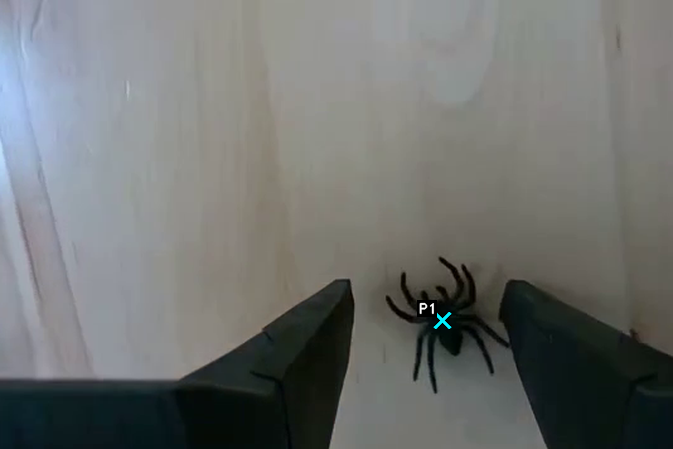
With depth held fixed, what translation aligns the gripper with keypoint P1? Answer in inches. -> 0.1 in to the right; 0.2 in down
